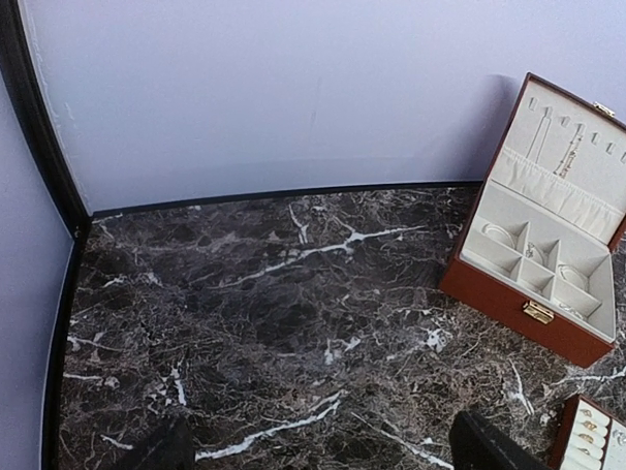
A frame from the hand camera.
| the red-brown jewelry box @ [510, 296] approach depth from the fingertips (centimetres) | 23.5 |
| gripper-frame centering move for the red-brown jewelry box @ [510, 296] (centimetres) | right: 21.0, then down: 10.1 |
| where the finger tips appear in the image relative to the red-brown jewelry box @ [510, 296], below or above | below |
